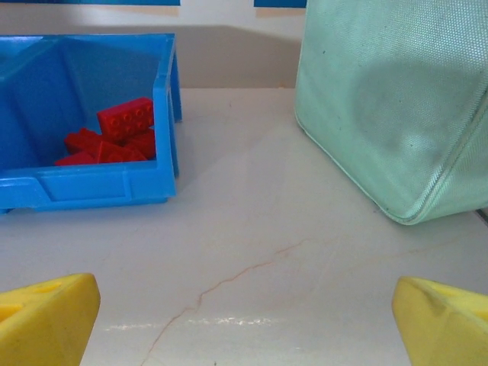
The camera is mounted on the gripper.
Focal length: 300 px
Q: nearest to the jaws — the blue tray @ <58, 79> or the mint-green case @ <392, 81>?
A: The answer is the mint-green case.
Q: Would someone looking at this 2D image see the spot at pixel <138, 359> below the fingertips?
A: Yes.
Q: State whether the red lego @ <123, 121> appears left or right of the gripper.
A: Looks like left.
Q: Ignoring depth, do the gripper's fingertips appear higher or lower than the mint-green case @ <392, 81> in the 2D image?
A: The gripper's fingertips are lower in the 2D image.
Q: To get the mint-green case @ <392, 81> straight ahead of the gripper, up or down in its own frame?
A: You'd move up.
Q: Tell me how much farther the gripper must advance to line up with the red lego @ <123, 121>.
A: I'd say 258 millimetres.
